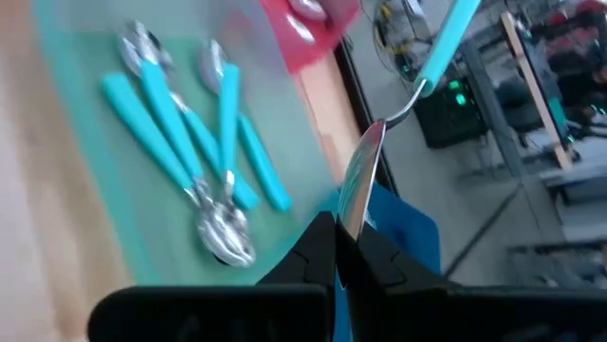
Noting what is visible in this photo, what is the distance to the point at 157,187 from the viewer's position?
0.267m

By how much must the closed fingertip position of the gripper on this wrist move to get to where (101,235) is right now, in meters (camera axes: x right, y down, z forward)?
(-0.166, 0.027, 0.120)

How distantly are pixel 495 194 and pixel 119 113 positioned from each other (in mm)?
4521

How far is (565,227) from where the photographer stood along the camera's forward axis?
13.702ft

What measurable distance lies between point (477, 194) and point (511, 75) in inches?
52.14

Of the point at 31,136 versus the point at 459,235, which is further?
the point at 459,235

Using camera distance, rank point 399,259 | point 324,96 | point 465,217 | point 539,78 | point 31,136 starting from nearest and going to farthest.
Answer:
point 399,259 → point 31,136 → point 324,96 → point 539,78 → point 465,217

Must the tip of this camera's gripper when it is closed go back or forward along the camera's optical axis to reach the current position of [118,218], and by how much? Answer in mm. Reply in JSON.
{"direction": "forward", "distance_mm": 130}

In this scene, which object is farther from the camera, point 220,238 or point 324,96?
point 324,96

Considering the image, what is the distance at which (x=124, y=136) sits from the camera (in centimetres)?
26.0

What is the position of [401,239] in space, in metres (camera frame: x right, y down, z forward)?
(0.135, 0.094, 0.437)

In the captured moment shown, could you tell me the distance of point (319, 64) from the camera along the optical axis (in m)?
0.489

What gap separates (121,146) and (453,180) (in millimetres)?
3280

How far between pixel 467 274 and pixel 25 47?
121.45 inches

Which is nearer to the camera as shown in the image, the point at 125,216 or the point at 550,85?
the point at 125,216

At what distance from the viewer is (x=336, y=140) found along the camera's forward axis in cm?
46.8

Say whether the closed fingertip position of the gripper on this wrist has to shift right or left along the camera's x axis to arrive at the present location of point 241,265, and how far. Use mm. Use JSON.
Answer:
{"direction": "left", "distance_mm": 70}

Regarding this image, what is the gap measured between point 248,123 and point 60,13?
0.592ft

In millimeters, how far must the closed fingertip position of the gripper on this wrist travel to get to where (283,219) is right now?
242

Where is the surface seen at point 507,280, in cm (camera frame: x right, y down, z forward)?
(199.6, 105.9, 301.6)

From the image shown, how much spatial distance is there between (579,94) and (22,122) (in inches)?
144.96

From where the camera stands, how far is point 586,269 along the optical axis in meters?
2.845

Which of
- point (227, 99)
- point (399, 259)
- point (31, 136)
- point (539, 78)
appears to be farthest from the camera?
point (539, 78)

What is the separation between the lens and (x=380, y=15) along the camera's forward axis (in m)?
2.903

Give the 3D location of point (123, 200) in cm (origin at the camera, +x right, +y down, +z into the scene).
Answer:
(-14.8, 2.2, 24.6)

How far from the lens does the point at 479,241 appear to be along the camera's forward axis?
10.144 feet

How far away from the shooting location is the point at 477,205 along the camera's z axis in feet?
10.974
